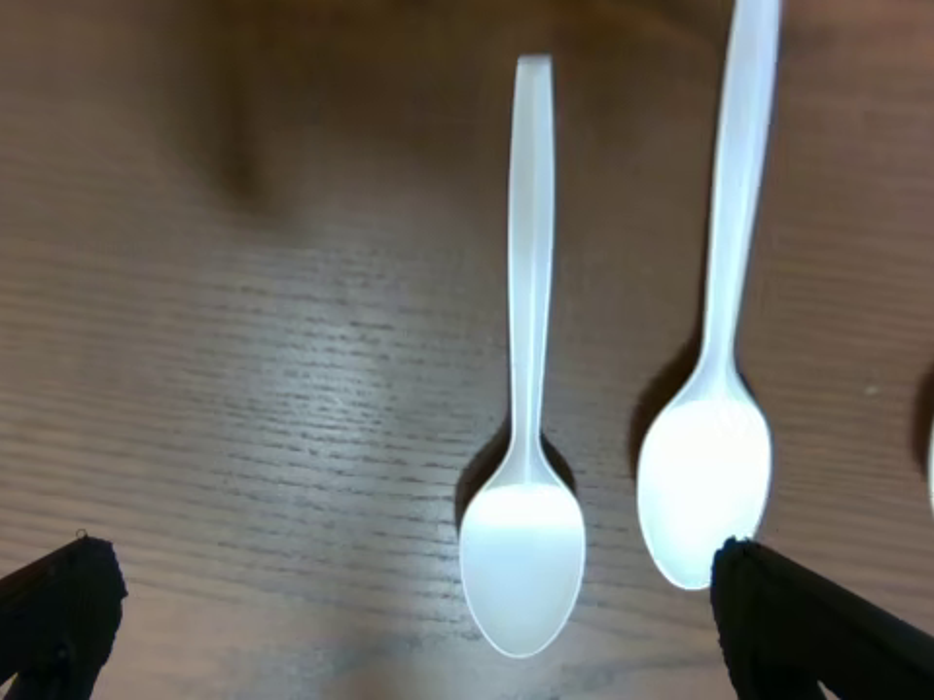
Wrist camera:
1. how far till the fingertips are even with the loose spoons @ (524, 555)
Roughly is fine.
approximately 7 centimetres
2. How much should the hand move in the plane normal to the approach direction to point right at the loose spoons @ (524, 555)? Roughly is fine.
right: 3 centimetres, down: 6 centimetres
